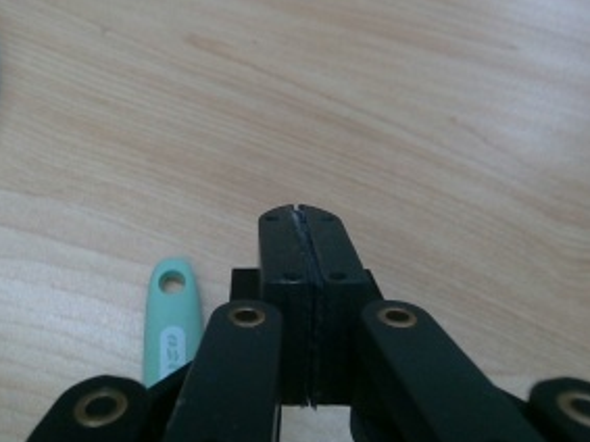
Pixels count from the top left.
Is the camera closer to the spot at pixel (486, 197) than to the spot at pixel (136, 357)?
no

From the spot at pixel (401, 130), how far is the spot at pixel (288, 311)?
approx. 12.7 cm

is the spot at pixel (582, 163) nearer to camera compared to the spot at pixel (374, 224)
no

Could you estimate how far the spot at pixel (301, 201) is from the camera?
approx. 16.3 cm

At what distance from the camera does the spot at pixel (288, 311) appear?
approx. 7.8 cm

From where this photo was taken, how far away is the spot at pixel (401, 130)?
approx. 18.5 cm

